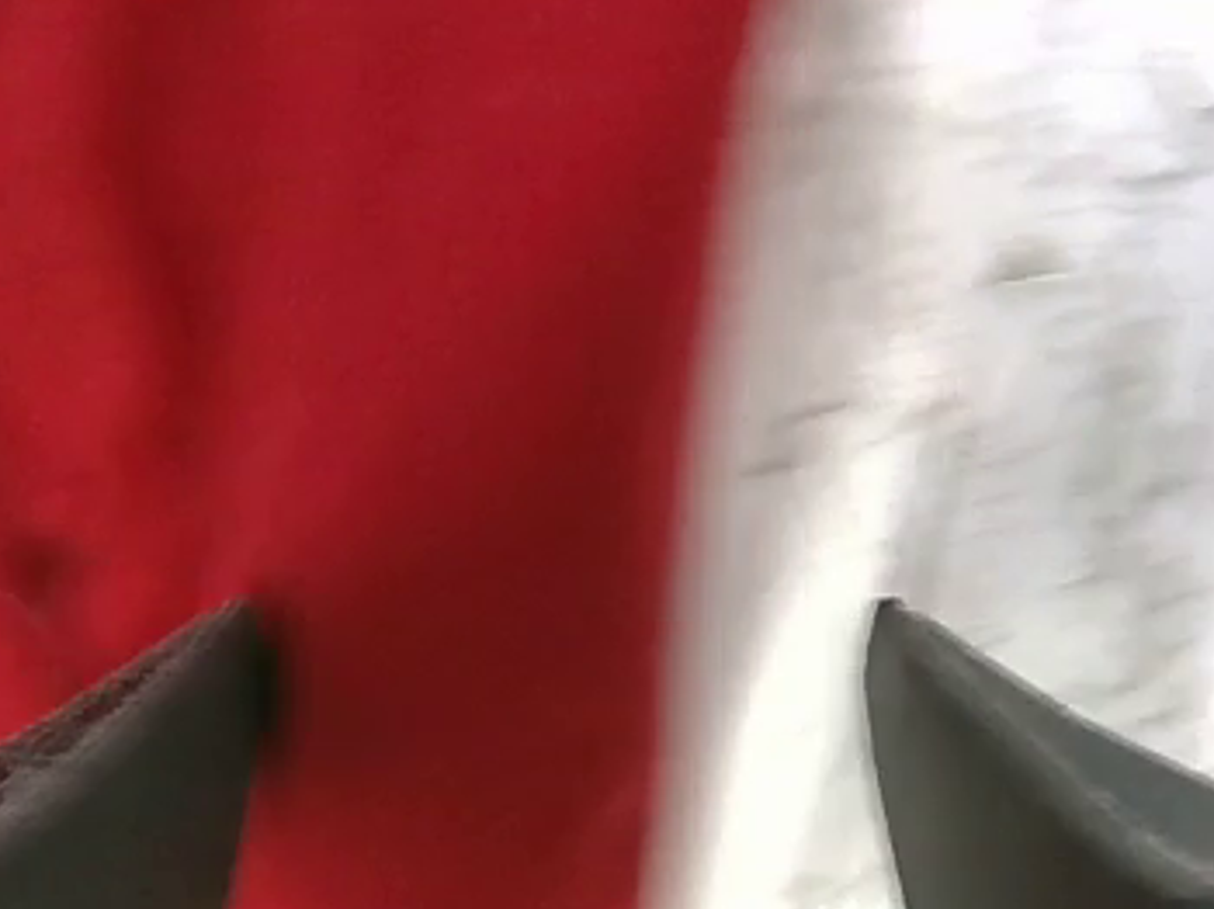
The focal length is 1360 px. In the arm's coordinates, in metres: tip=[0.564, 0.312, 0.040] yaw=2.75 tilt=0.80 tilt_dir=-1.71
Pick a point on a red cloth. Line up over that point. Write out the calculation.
Red cloth: pixel (102, 105)
Going straight down, the gripper lands at: (586, 623)
Gap right in the picture ≈ -0.053 m
Gap up in the picture ≈ 0.061 m
Picture right, in the arm's axes = (cos(yaw), sin(yaw)) = (cos(2.75), sin(2.75)) = (-0.924, 0.382)
Picture up, in the arm's axes = (-sin(yaw), cos(yaw)) = (-0.382, -0.924)
Move = gap right × picture right + gap up × picture up = -0.053 × (-0.924, 0.382) + 0.061 × (-0.382, -0.924) = (0.026, -0.077) m
Goal = tip + move = (0.564, 0.312) + (0.026, -0.077) = (0.590, 0.235) m
Distance to move = √(0.026² + (-0.077)²) = 0.081 m
Lined up before the move (within 0.02 m)? 0.081 ≥ 0.02, so no
